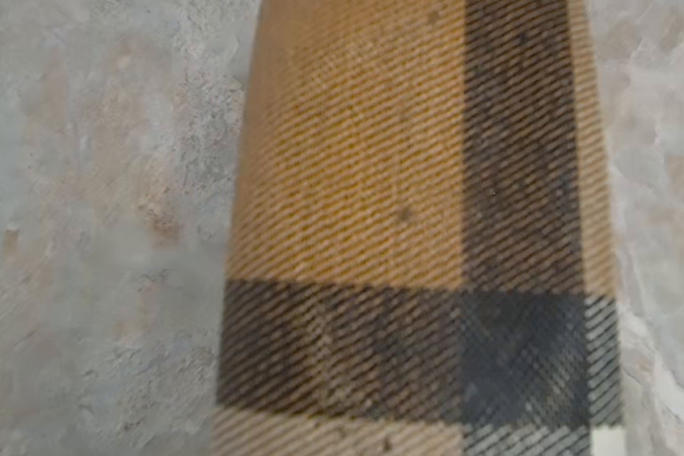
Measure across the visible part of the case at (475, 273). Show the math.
True size ≈ 5.8 cm
Endpoints: (226, 273), (614, 273)
Size in pixels = 614 - 226 = 388 px
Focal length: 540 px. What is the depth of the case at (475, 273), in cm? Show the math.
Distance from the camera = focal length × true size / size in pixels = 540 × 5.8 / 388 = 8.1 cm
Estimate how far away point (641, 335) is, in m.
0.171
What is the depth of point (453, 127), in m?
0.082
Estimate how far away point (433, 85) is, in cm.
8.4
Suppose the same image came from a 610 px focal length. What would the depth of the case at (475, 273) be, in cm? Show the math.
Distance from the camera = focal length × true size / size in pixels = 610 × 5.8 / 388 = 9.1 cm
